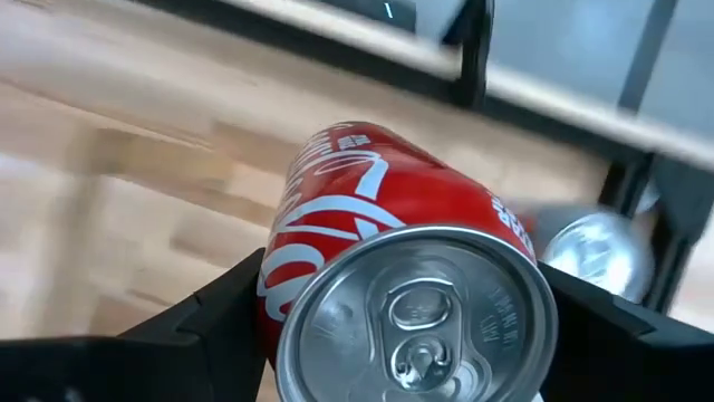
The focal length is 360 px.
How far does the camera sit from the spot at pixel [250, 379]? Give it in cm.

Approximately 8.1cm.

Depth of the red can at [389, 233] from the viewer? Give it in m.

I'd estimate 0.070m.

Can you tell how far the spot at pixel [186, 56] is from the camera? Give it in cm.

Approximately 29.9cm.

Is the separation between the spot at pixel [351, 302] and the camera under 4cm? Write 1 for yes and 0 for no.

0

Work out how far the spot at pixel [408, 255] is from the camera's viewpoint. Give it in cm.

About 7.2cm.

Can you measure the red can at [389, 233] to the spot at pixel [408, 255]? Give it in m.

Straight line: 0.006m.

